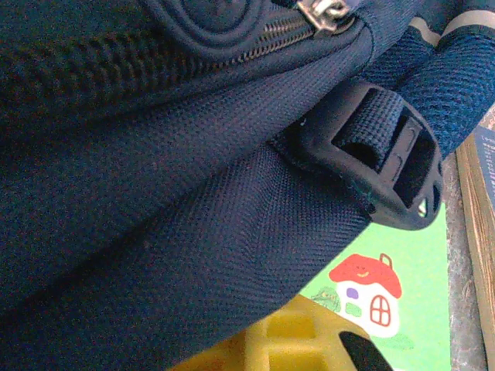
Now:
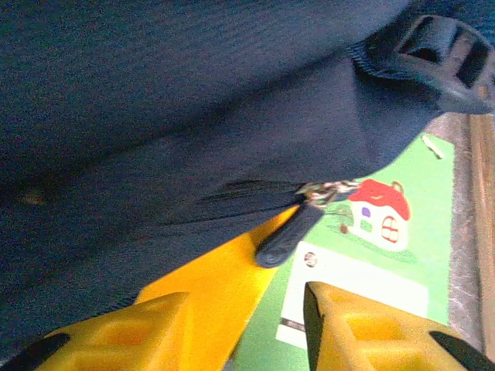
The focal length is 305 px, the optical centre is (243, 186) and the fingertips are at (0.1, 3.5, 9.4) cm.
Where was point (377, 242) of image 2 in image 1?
[367, 328]
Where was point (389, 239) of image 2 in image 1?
[380, 323]
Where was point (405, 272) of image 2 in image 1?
[400, 361]
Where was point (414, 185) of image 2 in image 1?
[404, 258]
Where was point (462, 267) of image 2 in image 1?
[468, 338]
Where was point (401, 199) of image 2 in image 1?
[390, 273]
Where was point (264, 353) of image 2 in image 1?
out of view
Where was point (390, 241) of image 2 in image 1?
[381, 325]
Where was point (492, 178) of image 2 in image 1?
[486, 228]
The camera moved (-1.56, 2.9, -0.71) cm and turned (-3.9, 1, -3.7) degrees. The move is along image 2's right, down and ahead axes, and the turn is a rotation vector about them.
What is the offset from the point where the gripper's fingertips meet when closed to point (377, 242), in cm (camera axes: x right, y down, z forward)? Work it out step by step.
Same point in image 1: (367, 328)
Lens distortion: small
Corrected for the turn = (367, 328) rotated by (3.9, -1, 3.7) degrees = (349, 310)
Disparity in y = 310 - 242 = 68 px
Pixels from centre = 310 - 186 = 124 px
Depth = (focal length × move down - pixels from centre × move ahead) / disparity = (305 × 2.9 - 124 × (-0.71)) / 68 = (884.5 - (-88.04)) / 68 = 972.54 / 68 = 14.3 cm
Right of the camera = (x - centre x) × depth / focal length = (377 - 243) × 14.3 / 305 = 6.3 cm
Down from the camera = (y - centre y) × depth / focal length = (242 - 186) × 14.3 / 305 = 2.6 cm
From the fingertips = (right, down, depth) - fingertips = (6.3, 2.6, 14.3) - (0.1, 3.5, 9.4) = (6.2, -0.9, 4.9) cm
Would closing now pinch that exact spot? no
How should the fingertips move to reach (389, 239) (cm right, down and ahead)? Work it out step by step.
Same point in image 1: (380, 323)
Lens distortion: small
Corrected for the turn = (380, 323) rotated by (3.9, -1, 3.7) degrees = (362, 306)
Disparity in y = 306 - 239 = 67 px
Pixels from centre = 306 - 186 = 120 px
Depth = (focal length × move down - pixels from centre × move ahead) / disparity = (305 × 2.9 - 120 × (-0.71)) / 67 = (884.5 - (-85.2)) / 67 = 969.7 / 67 = 14.5 cm
Right of the camera = (x - centre x) × depth / focal length = (389 - 243) × 14.5 / 305 = 6.9 cm
Down from the camera = (y - centre y) × depth / focal length = (239 - 186) × 14.5 / 305 = 2.5 cm
From the fingertips = (right, down, depth) - fingertips = (6.9, 2.5, 14.5) - (0.1, 3.5, 9.4) = (6.8, -1.0, 5.1) cm
Would closing now pinch that exact spot? no
